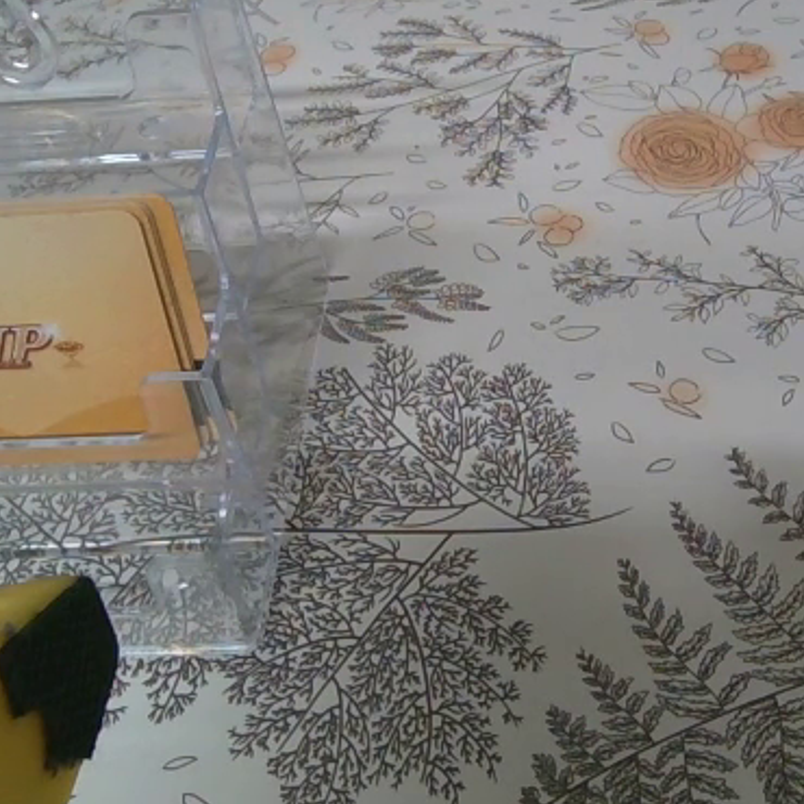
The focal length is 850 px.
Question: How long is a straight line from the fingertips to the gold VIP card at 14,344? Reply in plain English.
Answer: approx 5in

